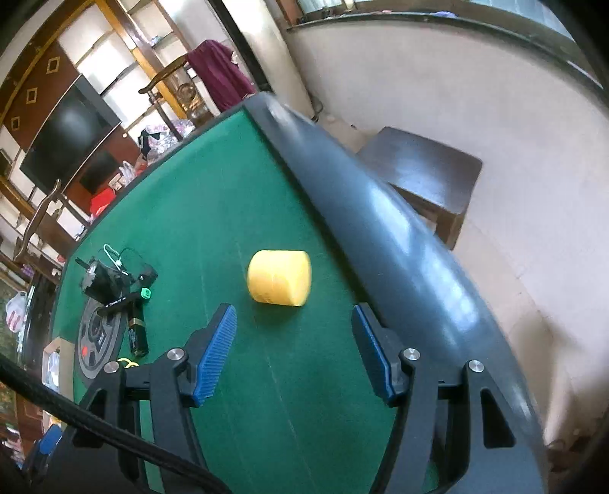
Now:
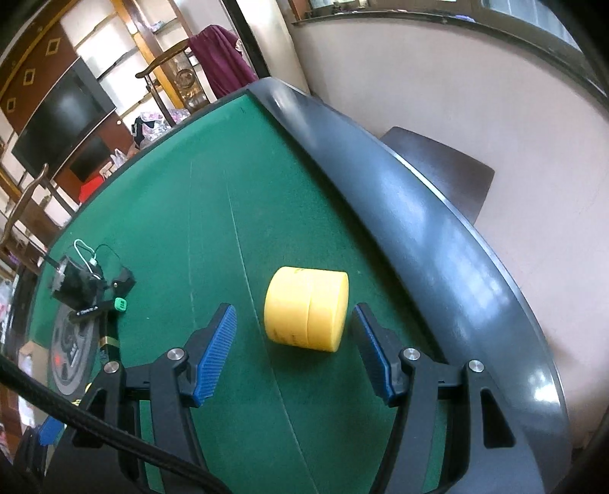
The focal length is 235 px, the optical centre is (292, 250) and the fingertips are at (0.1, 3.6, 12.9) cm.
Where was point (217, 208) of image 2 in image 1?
[220, 215]
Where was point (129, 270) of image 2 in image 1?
[151, 266]
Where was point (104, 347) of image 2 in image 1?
[133, 327]
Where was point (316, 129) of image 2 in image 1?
[297, 144]
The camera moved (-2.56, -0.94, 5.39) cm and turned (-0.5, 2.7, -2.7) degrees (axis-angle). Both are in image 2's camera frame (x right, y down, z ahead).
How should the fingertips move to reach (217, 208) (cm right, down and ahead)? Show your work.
Same point in image 1: (220, 215)
Lens distortion: small
Without the rotation = (220, 215) rotated by (0.5, -2.7, 2.7) degrees = (209, 209)
Parallax in x = 209 - 217 = -8 px, too small to triangulate
Estimated depth ≈ 21.9 cm
Right of the camera ≈ -7.4 cm
Down from the camera ≈ -4.0 cm
Offset = (right, down, depth) - fingertips = (-7.4, -4.0, 21.9) - (0.1, 3.6, 12.9) = (-7.5, -7.6, 9.0) cm
If I closed now, would that point be between the fingertips? no
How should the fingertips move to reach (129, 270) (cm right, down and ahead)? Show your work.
Same point in image 1: (151, 266)
Lens distortion: too large to triangulate
Estimated depth ≈ 20.2 cm
Right of the camera ≈ -17.1 cm
Down from the camera ≈ 2.1 cm
Offset = (right, down, depth) - fingertips = (-17.1, 2.1, 20.2) - (0.1, 3.6, 12.9) = (-17.2, -1.5, 7.3) cm
If I closed now, would that point be between the fingertips? no
